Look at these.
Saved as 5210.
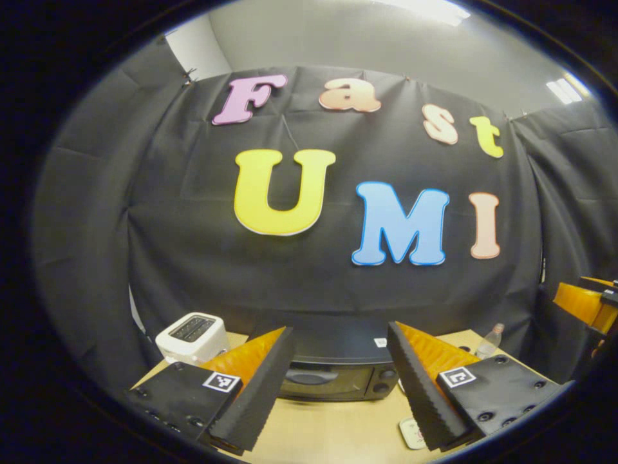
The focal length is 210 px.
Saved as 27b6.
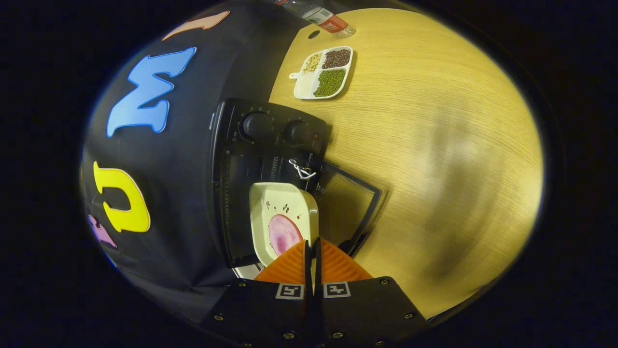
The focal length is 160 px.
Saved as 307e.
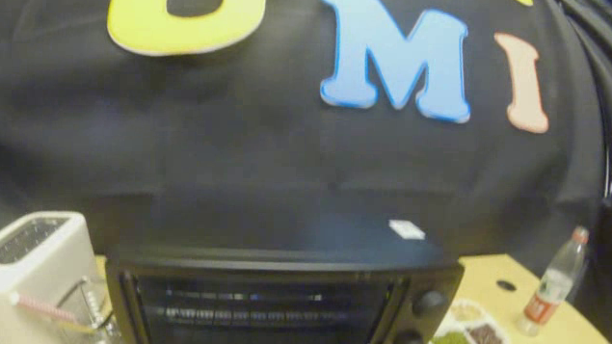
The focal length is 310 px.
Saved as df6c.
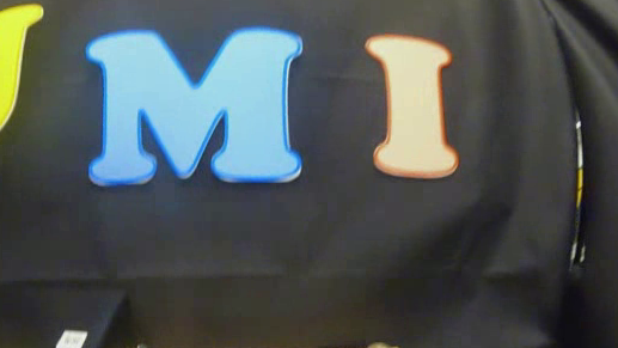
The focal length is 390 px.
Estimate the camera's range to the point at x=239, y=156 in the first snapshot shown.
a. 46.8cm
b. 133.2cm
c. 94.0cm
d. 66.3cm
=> d
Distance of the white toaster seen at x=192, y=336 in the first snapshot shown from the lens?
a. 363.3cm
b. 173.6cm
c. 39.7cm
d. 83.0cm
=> c
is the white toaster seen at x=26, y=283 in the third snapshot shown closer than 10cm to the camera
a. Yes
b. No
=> b
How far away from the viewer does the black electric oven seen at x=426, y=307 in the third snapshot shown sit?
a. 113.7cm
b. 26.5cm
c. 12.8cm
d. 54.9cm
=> b
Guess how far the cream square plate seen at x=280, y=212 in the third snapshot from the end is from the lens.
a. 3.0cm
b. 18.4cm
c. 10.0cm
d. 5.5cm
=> b
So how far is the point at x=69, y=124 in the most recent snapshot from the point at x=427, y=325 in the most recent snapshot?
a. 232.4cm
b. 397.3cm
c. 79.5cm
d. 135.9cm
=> c
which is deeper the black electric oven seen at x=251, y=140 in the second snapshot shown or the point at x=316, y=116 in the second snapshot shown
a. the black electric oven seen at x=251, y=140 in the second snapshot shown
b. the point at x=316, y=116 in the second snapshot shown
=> b
